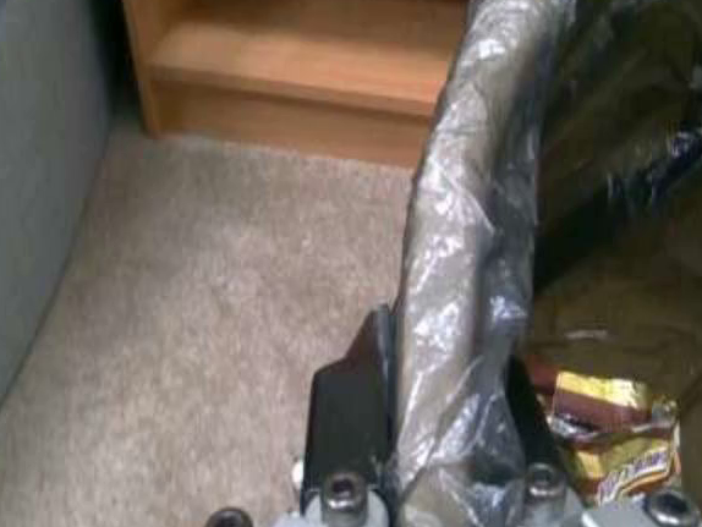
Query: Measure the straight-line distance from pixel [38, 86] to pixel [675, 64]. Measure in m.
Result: 0.482 m
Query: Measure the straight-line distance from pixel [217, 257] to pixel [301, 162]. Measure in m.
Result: 0.142 m
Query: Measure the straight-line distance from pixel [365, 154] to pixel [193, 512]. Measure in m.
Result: 0.355 m
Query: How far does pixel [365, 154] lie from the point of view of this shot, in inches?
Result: 26.3 in
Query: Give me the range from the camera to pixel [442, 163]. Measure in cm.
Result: 12.0 cm
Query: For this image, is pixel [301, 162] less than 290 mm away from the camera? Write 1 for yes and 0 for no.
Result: 0
